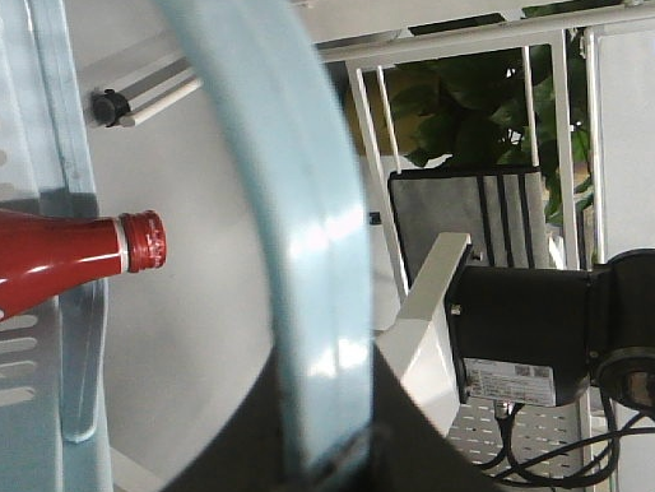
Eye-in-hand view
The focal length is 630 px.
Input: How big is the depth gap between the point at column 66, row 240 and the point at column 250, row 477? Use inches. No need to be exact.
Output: The point at column 66, row 240 is farther by 7 inches.
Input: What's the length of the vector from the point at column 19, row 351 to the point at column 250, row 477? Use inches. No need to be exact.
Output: Around 10 inches.
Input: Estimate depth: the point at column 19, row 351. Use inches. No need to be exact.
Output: Maybe 11 inches.
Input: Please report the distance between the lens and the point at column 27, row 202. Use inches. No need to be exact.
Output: Its depth is about 11 inches.
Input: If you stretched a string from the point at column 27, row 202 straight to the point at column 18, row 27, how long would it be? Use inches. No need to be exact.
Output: They're about 3 inches apart.
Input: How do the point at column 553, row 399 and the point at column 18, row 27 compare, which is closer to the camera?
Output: the point at column 18, row 27
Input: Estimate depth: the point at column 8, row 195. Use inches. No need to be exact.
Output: Maybe 11 inches.
